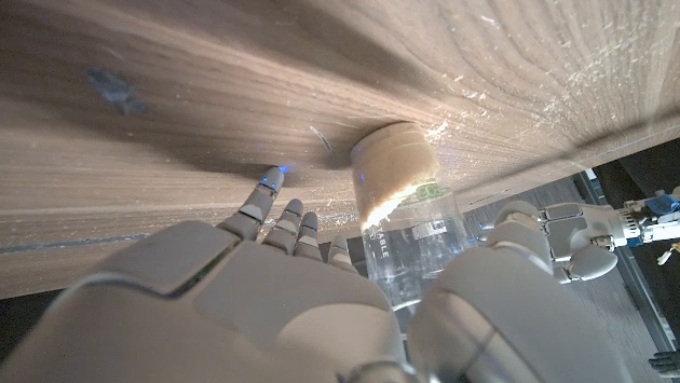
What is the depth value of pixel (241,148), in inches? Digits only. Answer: 6.0
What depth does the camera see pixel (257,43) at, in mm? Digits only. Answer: 93
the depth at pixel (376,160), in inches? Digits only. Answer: 6.8
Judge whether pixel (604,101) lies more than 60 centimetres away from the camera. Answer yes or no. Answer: No.
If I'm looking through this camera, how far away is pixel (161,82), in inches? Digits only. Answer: 3.8
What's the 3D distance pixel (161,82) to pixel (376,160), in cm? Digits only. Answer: 12.4
